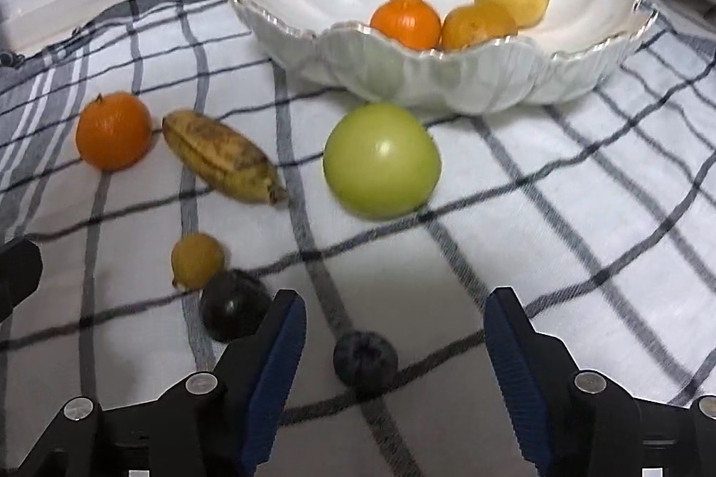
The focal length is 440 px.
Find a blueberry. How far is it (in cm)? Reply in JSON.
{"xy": [365, 358], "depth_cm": 13.2}
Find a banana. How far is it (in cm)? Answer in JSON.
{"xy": [225, 156], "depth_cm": 18.7}
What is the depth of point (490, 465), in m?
0.117
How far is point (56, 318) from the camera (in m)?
0.145
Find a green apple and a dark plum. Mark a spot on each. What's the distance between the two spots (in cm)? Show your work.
Green apple: pixel (381, 159), depth ≈ 16.7 cm
Dark plum: pixel (234, 304), depth ≈ 13.8 cm
Offset in the image plane ≈ 7.0 cm
Depth offset = 16.7 - 13.8 = 2.9 cm
Distance = sqrt(offset in the image plane^2 + depth offset^2) = sqrt(7.0^2 + 2.9^2) = 7.6 cm
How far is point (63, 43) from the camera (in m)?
0.344
